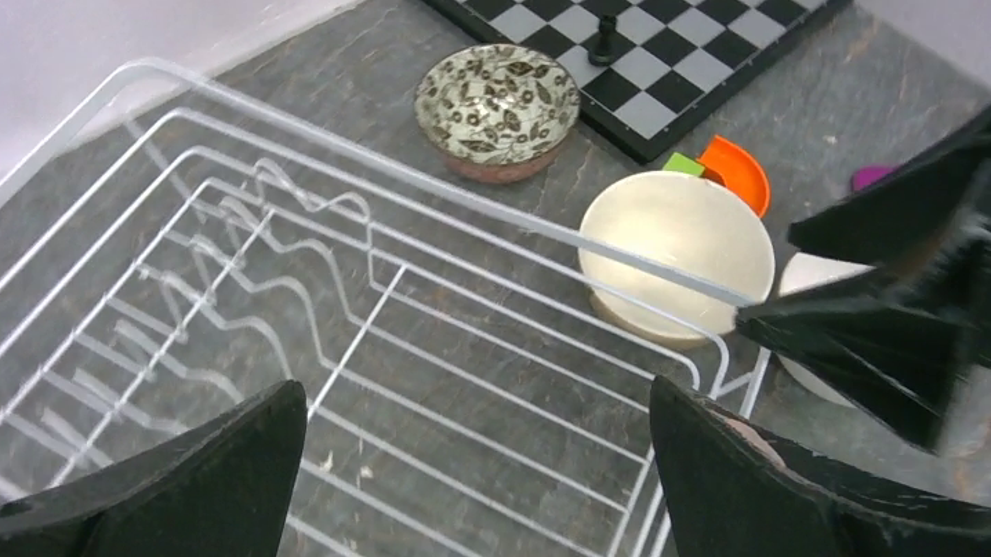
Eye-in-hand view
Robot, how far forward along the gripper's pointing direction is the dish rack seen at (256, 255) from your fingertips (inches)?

approximately 9.2in

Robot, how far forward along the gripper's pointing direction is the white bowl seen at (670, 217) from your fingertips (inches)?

approximately 8.8in

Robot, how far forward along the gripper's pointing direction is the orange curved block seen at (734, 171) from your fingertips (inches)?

approximately 11.2in

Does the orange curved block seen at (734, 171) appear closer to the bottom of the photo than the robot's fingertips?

no

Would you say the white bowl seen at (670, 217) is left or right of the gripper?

right

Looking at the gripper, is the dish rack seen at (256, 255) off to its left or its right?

left

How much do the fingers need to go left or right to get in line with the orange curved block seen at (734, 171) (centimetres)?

19.2cm right

